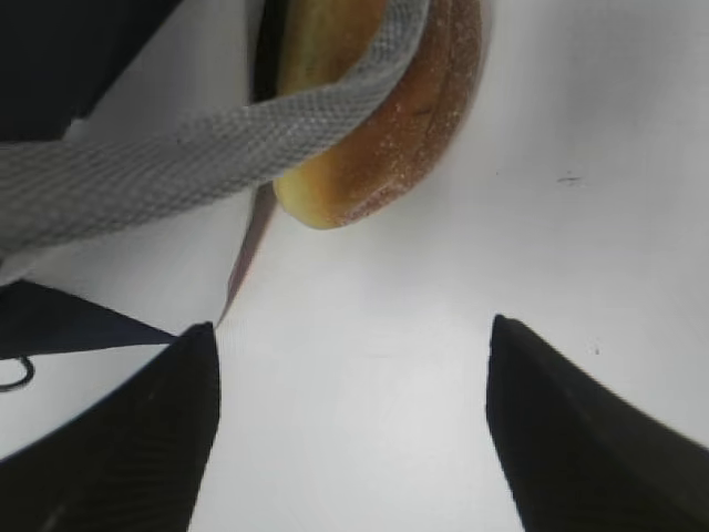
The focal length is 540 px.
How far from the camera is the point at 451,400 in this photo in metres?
0.22

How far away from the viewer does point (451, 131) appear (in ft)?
0.63

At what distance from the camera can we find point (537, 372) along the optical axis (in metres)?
0.09

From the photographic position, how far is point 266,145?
112 millimetres

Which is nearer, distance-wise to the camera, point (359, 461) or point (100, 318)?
point (100, 318)

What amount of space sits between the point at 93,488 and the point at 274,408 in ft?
0.61

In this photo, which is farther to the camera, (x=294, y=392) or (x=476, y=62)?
(x=294, y=392)

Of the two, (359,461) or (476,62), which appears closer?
(476,62)

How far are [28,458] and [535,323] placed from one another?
17.6cm

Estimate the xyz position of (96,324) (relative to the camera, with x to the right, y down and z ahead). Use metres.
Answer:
(-0.078, 0.023, 0.163)

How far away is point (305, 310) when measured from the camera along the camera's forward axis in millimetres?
236

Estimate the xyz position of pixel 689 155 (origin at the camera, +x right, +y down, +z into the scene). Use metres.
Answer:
(0.115, -0.031, 0.189)

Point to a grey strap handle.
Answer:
(167,154)

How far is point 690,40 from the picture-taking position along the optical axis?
18.7cm

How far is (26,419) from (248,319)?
5.70 inches

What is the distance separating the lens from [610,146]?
19.6 cm

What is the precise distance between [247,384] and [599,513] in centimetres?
19.6

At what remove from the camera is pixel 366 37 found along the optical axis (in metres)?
0.16
